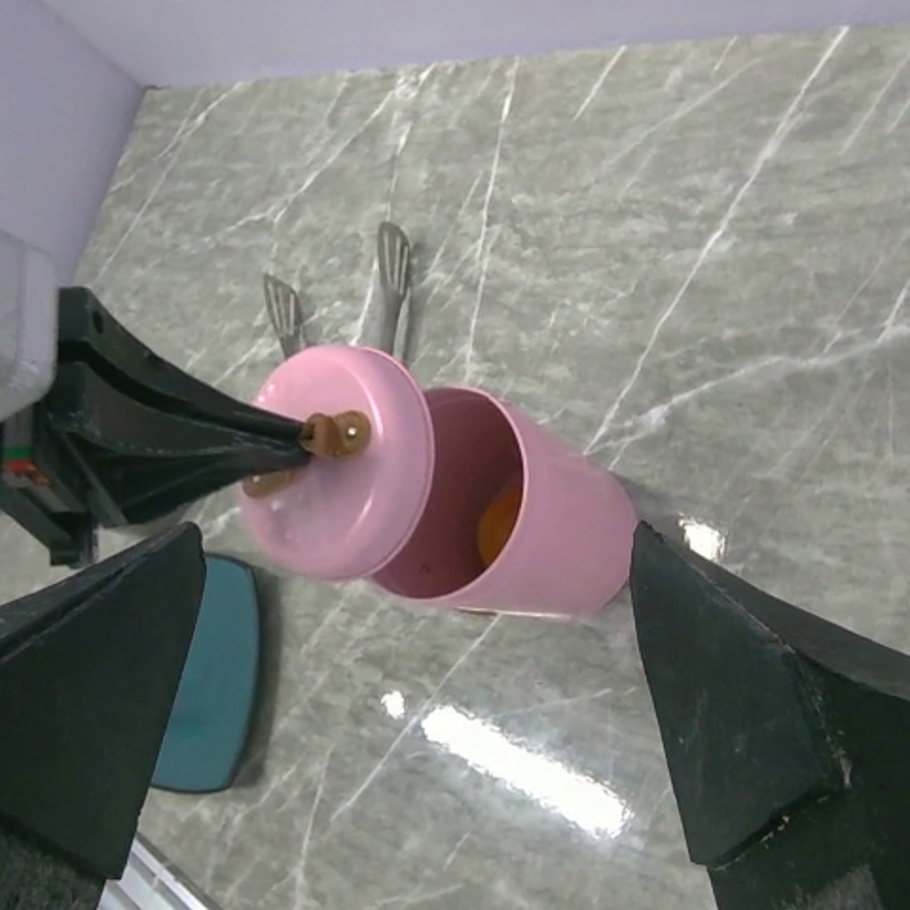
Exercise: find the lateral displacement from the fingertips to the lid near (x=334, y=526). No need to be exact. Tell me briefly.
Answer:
0.04 m left or so.
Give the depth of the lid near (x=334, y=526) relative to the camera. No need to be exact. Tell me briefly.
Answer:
0.32 m from the camera.
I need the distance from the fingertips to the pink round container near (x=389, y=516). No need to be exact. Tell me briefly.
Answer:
My estimate: 0.16 m.
